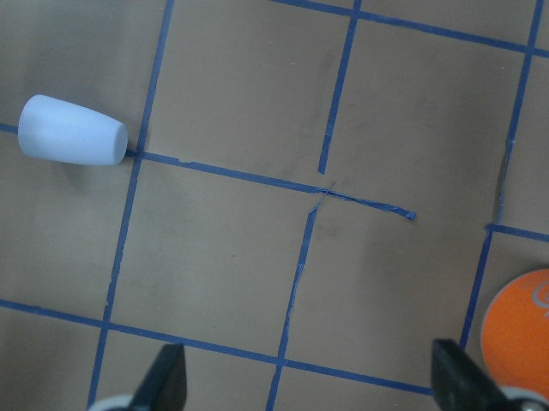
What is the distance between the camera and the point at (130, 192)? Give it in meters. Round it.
The point at (130, 192) has a depth from the camera of 0.54 m.
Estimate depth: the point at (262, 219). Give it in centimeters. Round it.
The camera is separated from the point at (262, 219) by 54 cm.
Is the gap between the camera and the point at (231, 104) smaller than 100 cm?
Yes.
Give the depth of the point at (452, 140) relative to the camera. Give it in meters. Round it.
From where the picture was taken, the point at (452, 140) is about 0.53 m away.
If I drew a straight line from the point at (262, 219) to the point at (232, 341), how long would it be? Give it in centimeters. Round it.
As the crow flies, the point at (262, 219) to the point at (232, 341) is 17 cm.
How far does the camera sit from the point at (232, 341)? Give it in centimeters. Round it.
Along the camera's viewing axis, the point at (232, 341) is 54 cm out.
